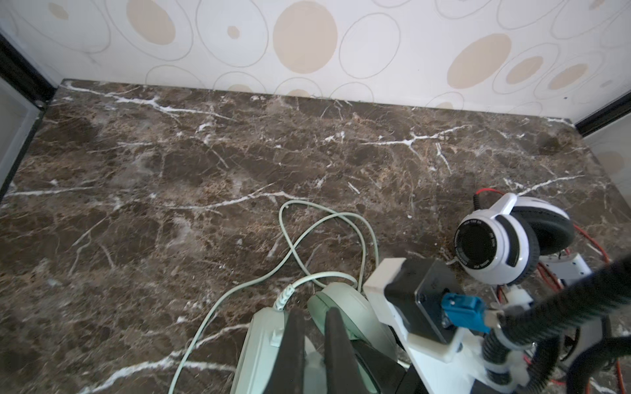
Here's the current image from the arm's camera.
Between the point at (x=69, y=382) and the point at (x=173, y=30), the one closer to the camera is the point at (x=69, y=382).
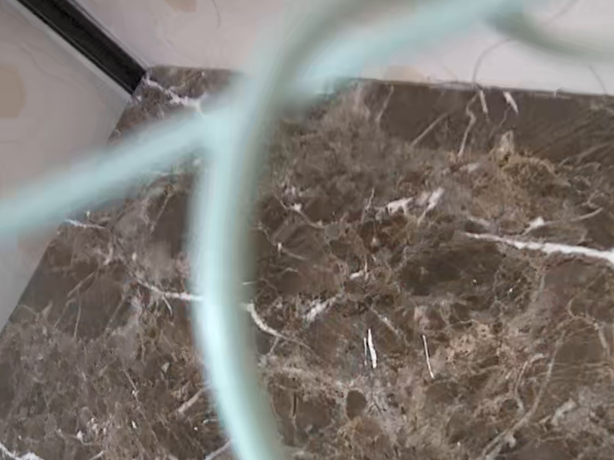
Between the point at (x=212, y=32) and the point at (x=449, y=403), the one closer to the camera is the point at (x=449, y=403).
